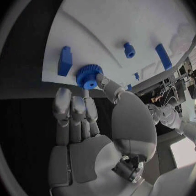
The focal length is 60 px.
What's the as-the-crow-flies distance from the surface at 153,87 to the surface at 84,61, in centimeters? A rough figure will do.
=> Estimated: 164 cm.
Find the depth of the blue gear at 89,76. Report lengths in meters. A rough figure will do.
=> Approximately 0.12 m.
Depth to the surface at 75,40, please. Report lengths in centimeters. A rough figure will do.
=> Somewhere near 6 cm.
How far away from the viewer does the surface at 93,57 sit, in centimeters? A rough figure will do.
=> 10 cm or so.
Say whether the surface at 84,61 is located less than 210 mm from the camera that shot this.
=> Yes.
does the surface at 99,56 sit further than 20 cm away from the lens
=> No.
